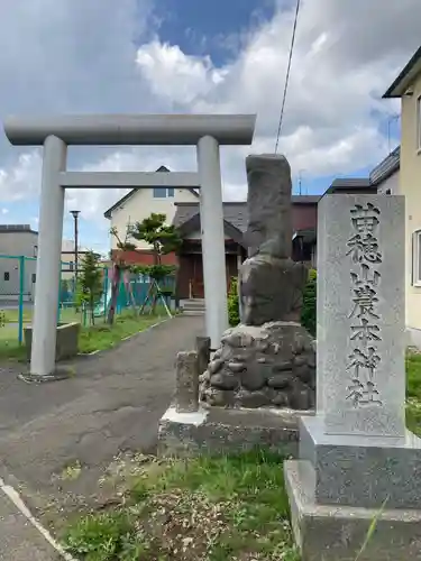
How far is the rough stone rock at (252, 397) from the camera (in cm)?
468.4
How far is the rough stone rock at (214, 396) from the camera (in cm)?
469.5
